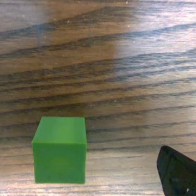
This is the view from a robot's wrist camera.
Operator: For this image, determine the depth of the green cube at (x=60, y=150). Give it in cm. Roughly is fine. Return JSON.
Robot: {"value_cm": 8}
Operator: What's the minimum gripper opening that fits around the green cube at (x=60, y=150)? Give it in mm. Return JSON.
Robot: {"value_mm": 25}
